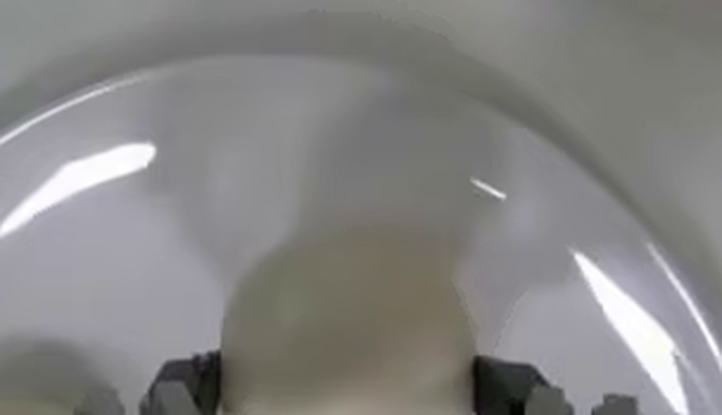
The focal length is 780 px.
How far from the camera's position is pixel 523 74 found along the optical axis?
28.3 centimetres

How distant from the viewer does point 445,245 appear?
0.264 meters

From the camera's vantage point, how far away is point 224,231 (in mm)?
262

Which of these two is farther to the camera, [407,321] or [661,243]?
[661,243]

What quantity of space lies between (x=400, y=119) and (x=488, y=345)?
82 millimetres

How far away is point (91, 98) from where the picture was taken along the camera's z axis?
245 mm

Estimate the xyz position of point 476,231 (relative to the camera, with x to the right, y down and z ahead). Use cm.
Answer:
(3.8, 0.8, 26.2)

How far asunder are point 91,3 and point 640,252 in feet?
0.684

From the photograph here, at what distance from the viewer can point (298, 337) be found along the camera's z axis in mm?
227

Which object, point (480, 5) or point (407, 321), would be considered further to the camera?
point (480, 5)

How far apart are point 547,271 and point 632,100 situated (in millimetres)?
74

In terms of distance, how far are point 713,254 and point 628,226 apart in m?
0.051

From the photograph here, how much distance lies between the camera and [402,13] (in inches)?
11.12

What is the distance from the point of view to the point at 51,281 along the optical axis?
25.6 cm

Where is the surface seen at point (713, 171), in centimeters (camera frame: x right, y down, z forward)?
(12.5, -1.3, 28.5)

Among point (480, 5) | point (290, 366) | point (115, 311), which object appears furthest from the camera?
point (480, 5)

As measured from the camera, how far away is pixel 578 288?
261 mm

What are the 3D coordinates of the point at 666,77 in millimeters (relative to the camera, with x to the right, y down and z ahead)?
(110, -47, 286)

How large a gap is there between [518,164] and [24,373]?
0.585ft

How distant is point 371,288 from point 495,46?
0.352ft

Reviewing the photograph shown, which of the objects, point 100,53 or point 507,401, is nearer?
point 507,401

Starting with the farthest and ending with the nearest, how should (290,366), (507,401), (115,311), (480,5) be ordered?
(480,5) > (115,311) > (290,366) > (507,401)

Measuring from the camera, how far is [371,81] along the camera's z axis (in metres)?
0.250
